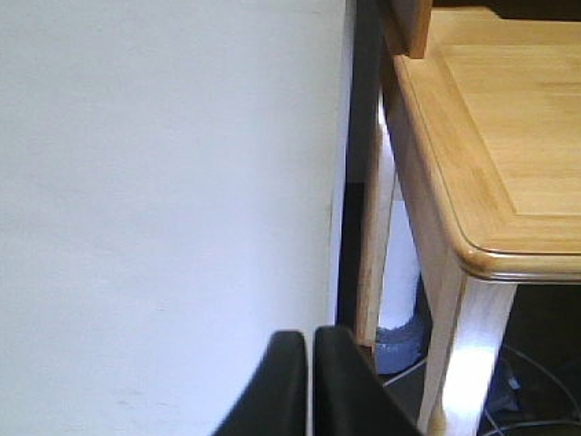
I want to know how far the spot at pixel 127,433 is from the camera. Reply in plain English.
From the viewpoint of this photo, the spot at pixel 127,433 is 1028mm away.
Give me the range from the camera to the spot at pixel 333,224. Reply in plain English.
The spot at pixel 333,224 lies at roughly 794mm from the camera.
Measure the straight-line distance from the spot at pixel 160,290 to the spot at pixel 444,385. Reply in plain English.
The estimated distance from the spot at pixel 444,385 to the spot at pixel 160,290 is 426mm.
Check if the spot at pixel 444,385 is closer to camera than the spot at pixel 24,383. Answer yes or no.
yes
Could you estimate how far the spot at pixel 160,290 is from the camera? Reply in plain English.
The range from the camera to the spot at pixel 160,290 is 855mm.
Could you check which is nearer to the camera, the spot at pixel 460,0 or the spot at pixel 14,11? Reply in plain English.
In the depth comparison of the spot at pixel 460,0 and the spot at pixel 14,11, the closer one is the spot at pixel 14,11.
